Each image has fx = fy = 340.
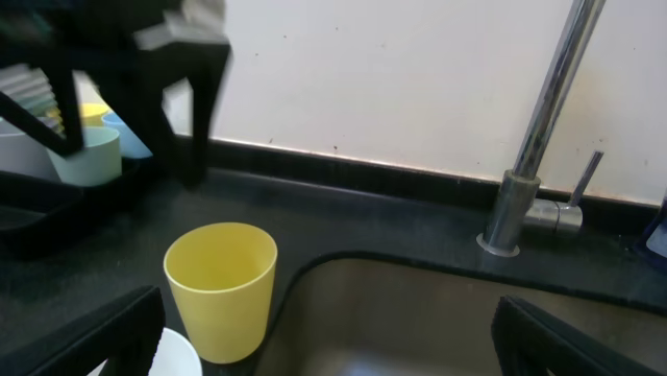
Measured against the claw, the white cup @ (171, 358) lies left.
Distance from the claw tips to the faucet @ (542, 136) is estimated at 33.1cm.
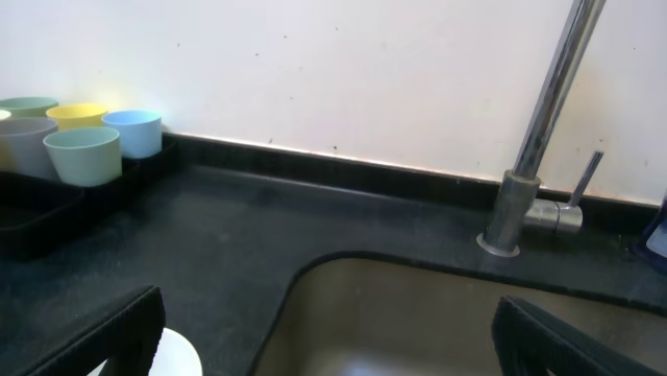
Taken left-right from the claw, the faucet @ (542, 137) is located 20.6cm right.
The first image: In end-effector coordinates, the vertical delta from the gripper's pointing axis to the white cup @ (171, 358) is 8.2cm down.
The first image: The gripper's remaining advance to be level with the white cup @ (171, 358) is 3.6cm.
